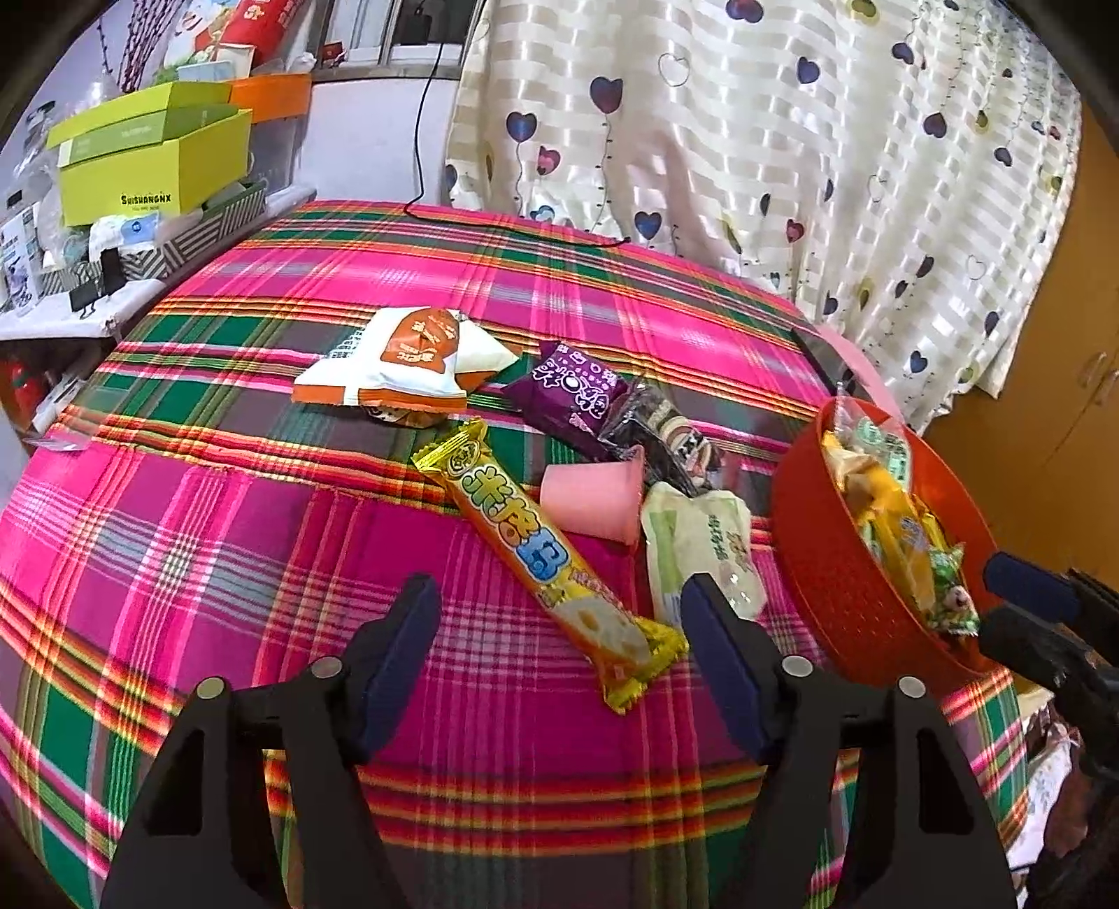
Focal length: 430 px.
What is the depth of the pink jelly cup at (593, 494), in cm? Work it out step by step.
True size ≈ 4.1 cm
Edges: (540, 489), (642, 499)
Size in pixels = √((642 − 540)² + (499 − 489)²) = 102 px
Depth = focal length × true size ÷ size in pixels = 430 × 4.1 ÷ 102 = 17.3 cm
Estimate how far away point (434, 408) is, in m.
0.176
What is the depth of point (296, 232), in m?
0.361
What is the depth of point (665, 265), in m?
0.509
